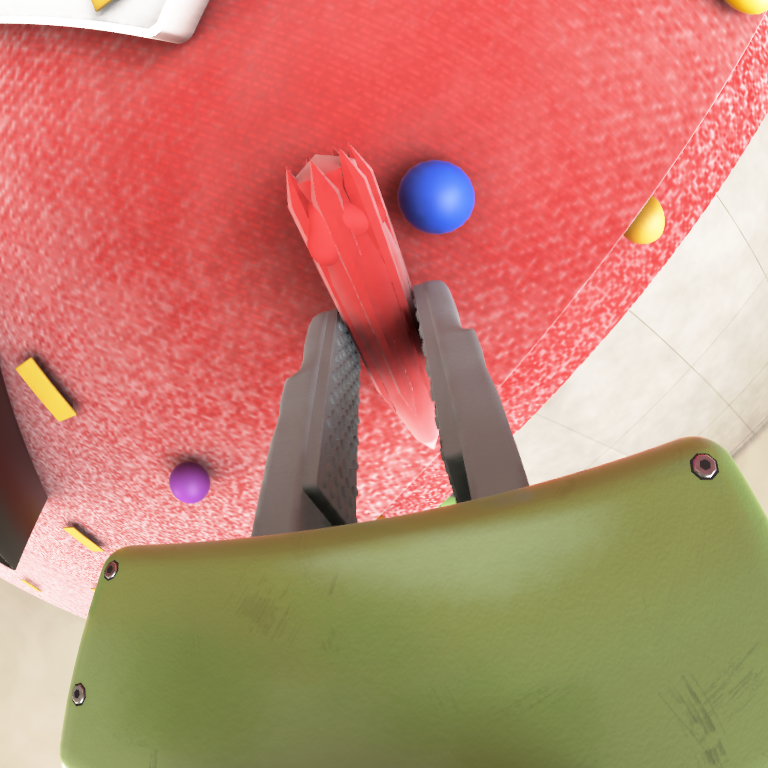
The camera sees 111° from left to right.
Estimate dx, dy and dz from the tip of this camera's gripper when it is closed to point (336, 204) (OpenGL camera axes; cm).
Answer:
(-1.2, 1.5, 5.2)

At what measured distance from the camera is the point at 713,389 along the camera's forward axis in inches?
47.24

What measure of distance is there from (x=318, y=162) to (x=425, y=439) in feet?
0.363

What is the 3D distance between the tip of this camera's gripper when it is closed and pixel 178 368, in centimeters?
10.7

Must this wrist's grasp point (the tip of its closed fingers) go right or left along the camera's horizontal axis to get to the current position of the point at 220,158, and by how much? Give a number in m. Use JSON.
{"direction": "left", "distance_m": 0.058}

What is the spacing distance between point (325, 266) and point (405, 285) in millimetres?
25

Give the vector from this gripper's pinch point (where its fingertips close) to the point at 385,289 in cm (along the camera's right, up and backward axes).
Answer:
(0.0, -0.3, 3.3)

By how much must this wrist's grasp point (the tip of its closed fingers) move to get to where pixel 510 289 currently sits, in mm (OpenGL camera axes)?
(52, 9, -11)

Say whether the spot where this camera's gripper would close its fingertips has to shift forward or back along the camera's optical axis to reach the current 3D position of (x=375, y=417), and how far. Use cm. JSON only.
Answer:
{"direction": "forward", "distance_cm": 5.6}

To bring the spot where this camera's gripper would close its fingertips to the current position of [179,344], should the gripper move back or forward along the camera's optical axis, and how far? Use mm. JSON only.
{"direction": "forward", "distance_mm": 23}

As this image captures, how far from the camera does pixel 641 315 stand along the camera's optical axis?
99.3 cm

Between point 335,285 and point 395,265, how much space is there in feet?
0.059

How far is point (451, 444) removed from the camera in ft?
0.235

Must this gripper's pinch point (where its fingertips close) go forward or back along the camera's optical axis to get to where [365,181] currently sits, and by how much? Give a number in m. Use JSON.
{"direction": "back", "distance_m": 0.051}

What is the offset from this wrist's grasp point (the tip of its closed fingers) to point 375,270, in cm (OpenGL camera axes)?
(-0.2, 0.1, 3.8)

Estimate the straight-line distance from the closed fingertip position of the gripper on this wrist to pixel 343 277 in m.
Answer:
0.039

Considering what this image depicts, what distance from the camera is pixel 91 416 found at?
0.195m

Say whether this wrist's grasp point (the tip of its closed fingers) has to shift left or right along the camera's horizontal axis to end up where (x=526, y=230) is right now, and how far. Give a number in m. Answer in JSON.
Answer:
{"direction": "right", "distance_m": 0.055}

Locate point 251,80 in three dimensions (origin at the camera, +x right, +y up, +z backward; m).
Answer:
(-0.044, 0.101, -0.099)

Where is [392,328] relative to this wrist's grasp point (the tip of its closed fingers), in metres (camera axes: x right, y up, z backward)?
(0.003, -0.013, 0.025)
